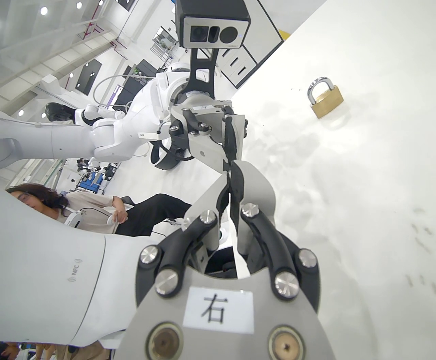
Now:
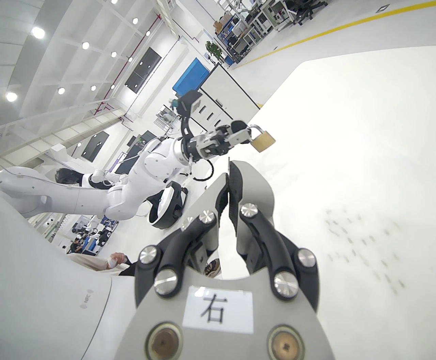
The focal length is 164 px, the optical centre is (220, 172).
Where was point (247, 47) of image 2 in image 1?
out of view
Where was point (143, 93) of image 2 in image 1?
[136, 11]
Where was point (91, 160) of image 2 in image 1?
[86, 93]
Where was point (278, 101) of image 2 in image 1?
[334, 15]
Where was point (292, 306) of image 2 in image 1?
on the gripper
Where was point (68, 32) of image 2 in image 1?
out of view
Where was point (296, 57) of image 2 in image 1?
out of view
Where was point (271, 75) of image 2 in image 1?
out of view
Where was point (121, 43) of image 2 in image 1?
out of view
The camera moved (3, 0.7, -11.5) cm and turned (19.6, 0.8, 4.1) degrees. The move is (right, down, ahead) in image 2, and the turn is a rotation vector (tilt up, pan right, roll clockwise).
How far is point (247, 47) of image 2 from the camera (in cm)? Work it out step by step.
Same point in image 1: out of view, so can't triangulate
Depth by eye ≈ 512.1 cm
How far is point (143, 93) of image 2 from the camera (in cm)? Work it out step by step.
Same point in image 1: (136, 11)
Lens distortion: too large to triangulate
Depth by eye ≈ 541.7 cm
